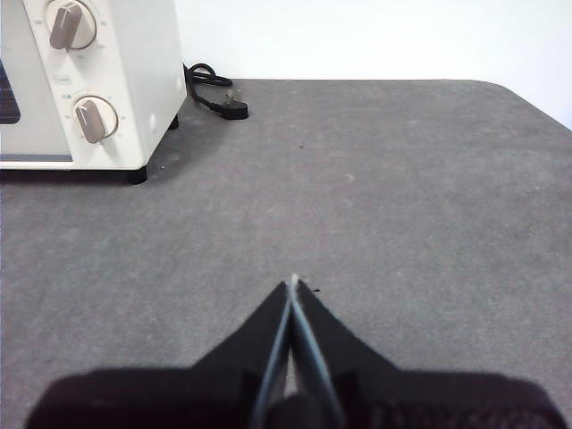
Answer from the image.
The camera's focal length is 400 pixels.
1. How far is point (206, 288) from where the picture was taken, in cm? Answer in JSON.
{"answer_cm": 29.1}
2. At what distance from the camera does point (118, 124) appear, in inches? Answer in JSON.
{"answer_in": 13.9}
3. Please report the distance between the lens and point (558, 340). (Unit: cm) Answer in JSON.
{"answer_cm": 26.1}
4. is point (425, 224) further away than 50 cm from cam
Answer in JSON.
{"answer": false}
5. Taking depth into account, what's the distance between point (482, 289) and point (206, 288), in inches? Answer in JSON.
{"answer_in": 7.9}
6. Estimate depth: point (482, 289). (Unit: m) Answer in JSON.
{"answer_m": 0.298}
